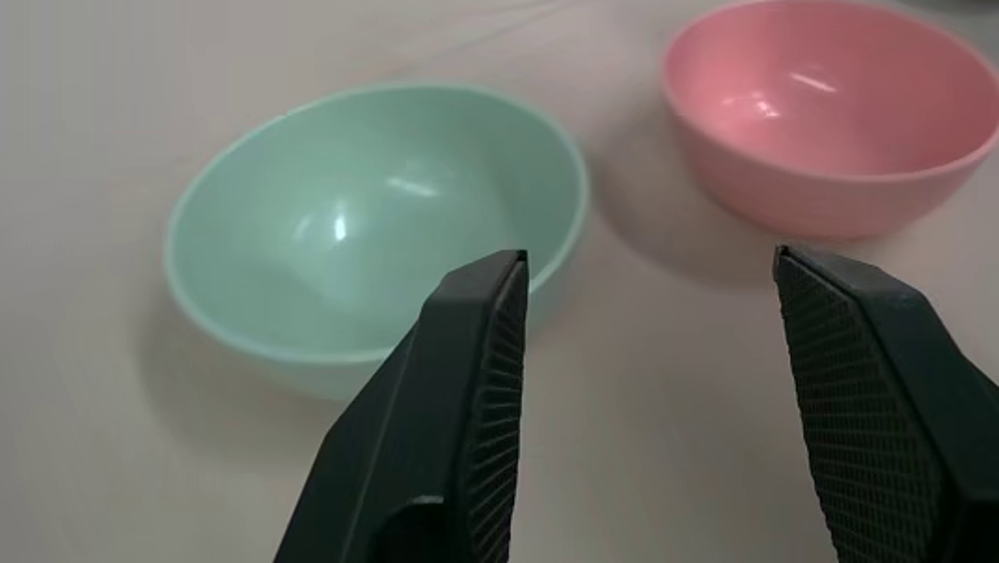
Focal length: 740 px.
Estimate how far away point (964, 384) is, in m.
0.07
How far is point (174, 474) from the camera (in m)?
0.22
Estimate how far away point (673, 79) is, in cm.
30.3
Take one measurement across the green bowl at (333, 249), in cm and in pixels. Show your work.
Real size ≈ 12.8 cm
Opposite edges: (183, 310), (578, 152)
Size in pixels = √((578 - 183)² + (310 - 152)²) = 425 px
